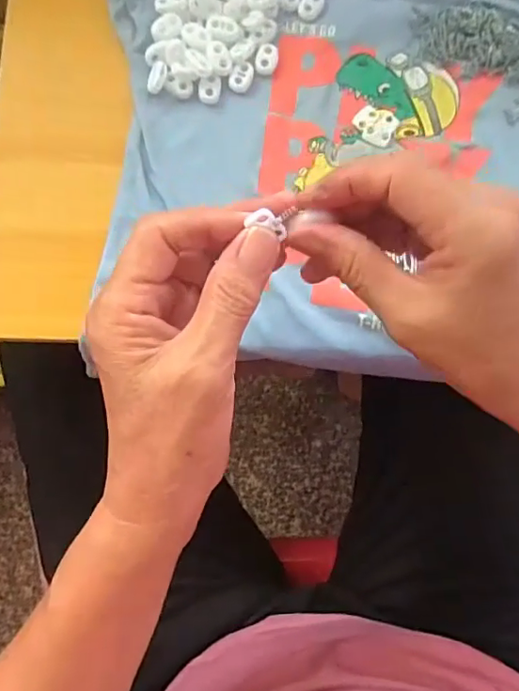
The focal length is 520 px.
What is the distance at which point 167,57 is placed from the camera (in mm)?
342

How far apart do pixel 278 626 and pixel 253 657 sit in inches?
1.38

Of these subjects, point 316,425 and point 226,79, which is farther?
point 316,425

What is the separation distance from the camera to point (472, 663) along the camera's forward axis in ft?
1.155

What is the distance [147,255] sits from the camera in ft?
0.672

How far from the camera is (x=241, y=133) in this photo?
1.162 ft

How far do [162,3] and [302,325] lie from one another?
0.242 m

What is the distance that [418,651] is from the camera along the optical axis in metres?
0.349

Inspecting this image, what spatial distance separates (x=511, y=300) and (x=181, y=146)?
23.8cm

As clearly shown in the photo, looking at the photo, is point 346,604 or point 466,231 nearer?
point 466,231

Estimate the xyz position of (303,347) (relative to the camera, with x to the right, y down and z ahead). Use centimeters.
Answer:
(2.8, 0.1, 33.4)

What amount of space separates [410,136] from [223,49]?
141 mm

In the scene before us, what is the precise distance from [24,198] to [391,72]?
0.879 ft

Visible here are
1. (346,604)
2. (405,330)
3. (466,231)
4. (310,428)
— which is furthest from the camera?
(310,428)

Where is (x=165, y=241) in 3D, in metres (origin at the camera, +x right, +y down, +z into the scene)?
(-0.037, -0.042, 0.206)

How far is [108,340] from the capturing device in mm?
204

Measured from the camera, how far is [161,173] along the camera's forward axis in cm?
34.3

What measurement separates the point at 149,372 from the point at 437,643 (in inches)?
11.75

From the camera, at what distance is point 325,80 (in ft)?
1.184

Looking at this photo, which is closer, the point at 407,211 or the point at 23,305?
the point at 407,211

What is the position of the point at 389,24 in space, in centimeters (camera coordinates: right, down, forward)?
(9.3, -22.9, 36.9)

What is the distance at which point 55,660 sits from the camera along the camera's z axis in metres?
0.221

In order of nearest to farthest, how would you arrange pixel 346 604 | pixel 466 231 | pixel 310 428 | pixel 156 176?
pixel 466 231, pixel 156 176, pixel 346 604, pixel 310 428
